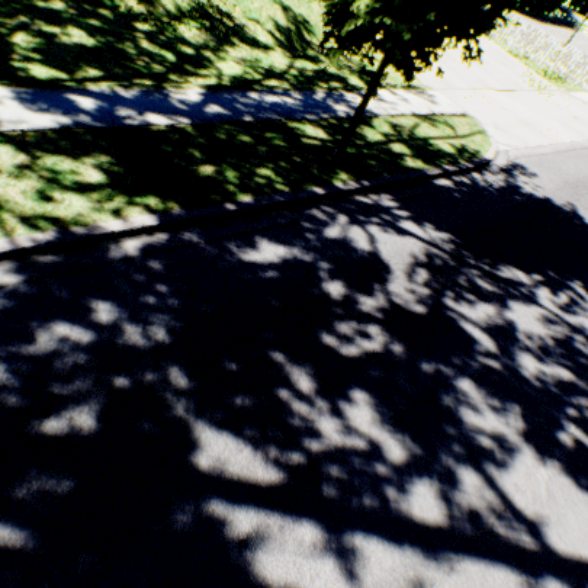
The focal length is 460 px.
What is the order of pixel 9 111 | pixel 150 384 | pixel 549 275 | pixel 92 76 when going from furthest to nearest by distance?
pixel 549 275 > pixel 92 76 > pixel 9 111 > pixel 150 384

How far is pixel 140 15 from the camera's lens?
9553 millimetres

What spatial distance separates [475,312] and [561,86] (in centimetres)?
1940

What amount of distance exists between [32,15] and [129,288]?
6.79m

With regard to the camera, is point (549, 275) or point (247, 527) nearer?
point (247, 527)

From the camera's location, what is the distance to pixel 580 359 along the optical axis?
7014mm

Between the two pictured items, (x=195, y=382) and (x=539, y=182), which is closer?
(x=195, y=382)

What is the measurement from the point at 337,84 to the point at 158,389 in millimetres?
9593

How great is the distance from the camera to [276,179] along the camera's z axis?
7.11 meters

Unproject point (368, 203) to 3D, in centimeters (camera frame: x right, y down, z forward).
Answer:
(122, -156, 785)

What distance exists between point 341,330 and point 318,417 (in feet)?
4.04

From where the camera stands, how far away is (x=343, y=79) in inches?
461

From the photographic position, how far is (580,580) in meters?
4.71

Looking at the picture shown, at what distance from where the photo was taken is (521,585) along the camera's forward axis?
445 cm

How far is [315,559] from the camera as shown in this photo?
3.90 metres

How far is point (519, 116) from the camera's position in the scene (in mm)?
14620

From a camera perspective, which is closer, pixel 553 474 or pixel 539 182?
pixel 553 474

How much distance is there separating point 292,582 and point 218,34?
10.8 metres

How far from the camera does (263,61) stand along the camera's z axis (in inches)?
417

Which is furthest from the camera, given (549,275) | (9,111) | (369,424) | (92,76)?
(549,275)

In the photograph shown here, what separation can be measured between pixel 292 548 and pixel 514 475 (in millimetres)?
2602

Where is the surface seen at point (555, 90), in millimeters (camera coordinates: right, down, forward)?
(10952, -8680, 19701)

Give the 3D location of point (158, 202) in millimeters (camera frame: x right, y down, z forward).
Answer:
(-1750, -1191, 5741)
